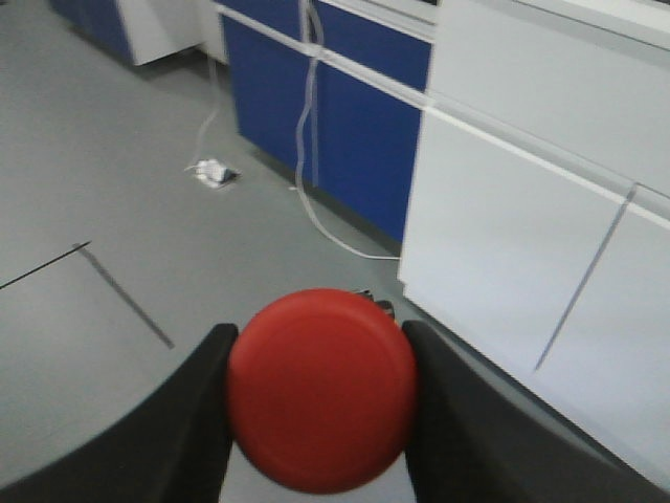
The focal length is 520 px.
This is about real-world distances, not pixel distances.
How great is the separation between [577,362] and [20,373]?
126.0cm

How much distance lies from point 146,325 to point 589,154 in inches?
43.08

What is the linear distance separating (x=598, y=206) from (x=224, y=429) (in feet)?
2.697

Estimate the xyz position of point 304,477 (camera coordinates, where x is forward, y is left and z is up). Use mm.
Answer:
(97, 3, -46)

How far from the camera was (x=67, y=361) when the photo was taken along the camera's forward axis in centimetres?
126.4

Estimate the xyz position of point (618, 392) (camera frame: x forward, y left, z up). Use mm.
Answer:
(947, -534, -295)

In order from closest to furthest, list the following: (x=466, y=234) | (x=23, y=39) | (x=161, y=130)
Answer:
(x=466, y=234), (x=161, y=130), (x=23, y=39)

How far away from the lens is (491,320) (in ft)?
3.592

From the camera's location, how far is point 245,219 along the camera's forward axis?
1.541m

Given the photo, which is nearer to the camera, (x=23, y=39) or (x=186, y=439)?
(x=186, y=439)

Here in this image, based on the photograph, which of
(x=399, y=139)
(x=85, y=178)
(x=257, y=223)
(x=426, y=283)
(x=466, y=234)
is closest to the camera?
(x=466, y=234)

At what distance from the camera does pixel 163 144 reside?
5.963 feet

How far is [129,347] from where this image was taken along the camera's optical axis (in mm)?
1319

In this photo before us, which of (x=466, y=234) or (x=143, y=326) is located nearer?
(x=466, y=234)

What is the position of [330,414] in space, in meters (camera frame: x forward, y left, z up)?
(0.097, -0.001, -0.034)

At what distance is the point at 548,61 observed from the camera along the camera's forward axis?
735 millimetres

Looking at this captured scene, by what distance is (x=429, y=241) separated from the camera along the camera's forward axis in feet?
3.632

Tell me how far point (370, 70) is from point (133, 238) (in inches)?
34.20

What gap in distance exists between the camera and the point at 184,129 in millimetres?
1876

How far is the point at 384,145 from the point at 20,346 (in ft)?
3.405

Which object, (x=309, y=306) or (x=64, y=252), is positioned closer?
(x=309, y=306)

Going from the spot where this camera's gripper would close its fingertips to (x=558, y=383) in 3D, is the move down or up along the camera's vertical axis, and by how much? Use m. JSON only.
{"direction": "down", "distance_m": 0.278}

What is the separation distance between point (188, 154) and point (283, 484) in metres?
1.759

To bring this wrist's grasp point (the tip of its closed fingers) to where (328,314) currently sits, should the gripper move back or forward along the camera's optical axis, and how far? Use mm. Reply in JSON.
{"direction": "back", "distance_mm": 20}

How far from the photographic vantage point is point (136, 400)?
111.3cm

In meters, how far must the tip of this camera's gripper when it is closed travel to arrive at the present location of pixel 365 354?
0.024

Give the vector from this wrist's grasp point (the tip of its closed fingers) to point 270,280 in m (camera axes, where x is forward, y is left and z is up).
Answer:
(1.262, 0.138, -0.107)
